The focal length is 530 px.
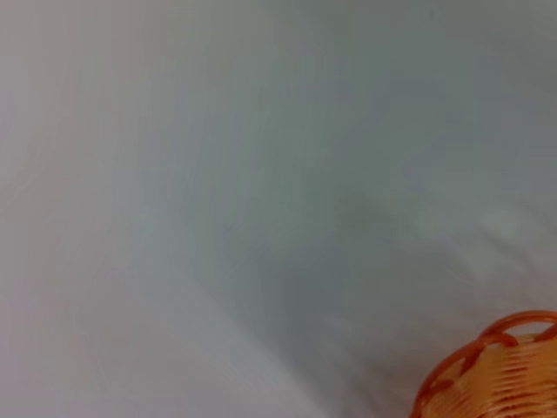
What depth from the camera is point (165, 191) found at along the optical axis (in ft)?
0.826

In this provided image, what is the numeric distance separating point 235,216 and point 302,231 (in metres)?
0.032

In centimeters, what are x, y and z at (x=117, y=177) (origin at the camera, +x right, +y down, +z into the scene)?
(-7.4, -1.6, 25.5)

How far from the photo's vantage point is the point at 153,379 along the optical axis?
0.231 m

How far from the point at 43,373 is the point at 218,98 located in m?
0.149

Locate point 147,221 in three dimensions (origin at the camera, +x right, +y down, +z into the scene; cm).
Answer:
(-5.9, 0.5, 24.8)

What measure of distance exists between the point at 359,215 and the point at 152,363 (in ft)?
0.371

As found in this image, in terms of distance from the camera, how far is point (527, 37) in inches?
10.31

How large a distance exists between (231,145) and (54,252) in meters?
0.096

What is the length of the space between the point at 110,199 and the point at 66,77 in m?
0.070

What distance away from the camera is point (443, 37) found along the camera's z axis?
0.264 meters

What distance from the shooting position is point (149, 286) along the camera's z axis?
24.1cm

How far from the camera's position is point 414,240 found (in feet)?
0.788

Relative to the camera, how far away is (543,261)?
23.5 cm

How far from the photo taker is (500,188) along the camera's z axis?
24.4cm

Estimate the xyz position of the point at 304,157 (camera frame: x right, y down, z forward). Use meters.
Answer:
(0.015, -0.026, 0.252)

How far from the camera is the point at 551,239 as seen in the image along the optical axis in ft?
0.779

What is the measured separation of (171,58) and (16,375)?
165mm
